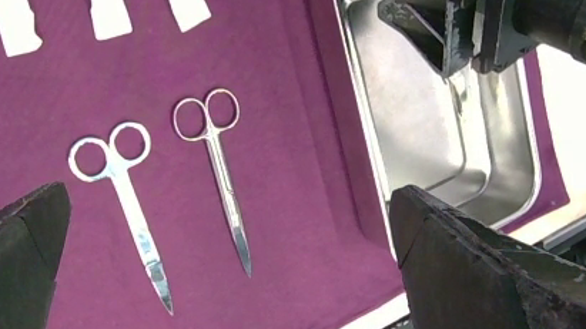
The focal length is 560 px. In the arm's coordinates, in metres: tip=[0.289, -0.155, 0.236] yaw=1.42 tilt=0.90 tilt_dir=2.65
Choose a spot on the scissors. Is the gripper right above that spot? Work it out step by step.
Scissors: at (116, 167)
Going straight down, the gripper lands at: (103, 147)
Gap right in the image: about 0.008 m
Gap up in the image: about -0.013 m
Image right, in the arm's axes = (cos(yaw), sin(yaw)) = (cos(1.42), sin(1.42)) = (0.150, 0.989)
Image up, in the arm's axes = (-sin(yaw), cos(yaw)) = (-0.989, 0.150)
Move = gap right * image right + gap up * image up = 0.008 * (0.150, 0.989) + (-0.013) * (-0.989, 0.150) = (0.014, 0.006) m
Goal = tip + move = (0.289, -0.155) + (0.014, 0.006) = (0.303, -0.149) m
Distance to move = sqrt(0.014^2 + 0.006^2) = 0.015 m
Lined up (within 0.02 m)? 0.015 < 0.02, so yes
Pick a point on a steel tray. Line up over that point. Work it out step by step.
Steel tray: at (455, 136)
Going straight down, the gripper lands at: (103, 147)
Gap right in the image: about 0.296 m
Gap up in the image: about 0.000 m
Image right, in the arm's axes = (cos(yaw), sin(yaw)) = (cos(1.42), sin(1.42)) = (0.150, 0.989)
Image up, in the arm's axes = (-sin(yaw), cos(yaw)) = (-0.989, 0.150)
Move = gap right * image right + gap up * image up = 0.296 * (0.150, 0.989) + 0.000 * (-0.989, 0.150) = (0.044, 0.293) m
Goal = tip + move = (0.289, -0.155) + (0.044, 0.293) = (0.333, 0.138) m
Distance to move = sqrt(0.044^2 + 0.293^2) = 0.296 m
Lined up to begin with (within 0.02 m)? 0.296 >= 0.02, so no
